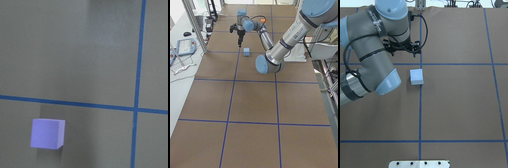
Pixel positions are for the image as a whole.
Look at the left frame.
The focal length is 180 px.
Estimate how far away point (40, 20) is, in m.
0.49
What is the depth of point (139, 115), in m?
0.45
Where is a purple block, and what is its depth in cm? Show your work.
Position in the image: (46, 134)
Edge pixels: (31, 132), (64, 135)
Size in the image = √((64 − 31)² + (135 − 132)²) = 33 px
Real size ≈ 7.8 cm
Depth = focal length × real size / size in the image = 180 × 7.8 / 33 = 42.5 cm
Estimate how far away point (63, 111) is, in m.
0.47
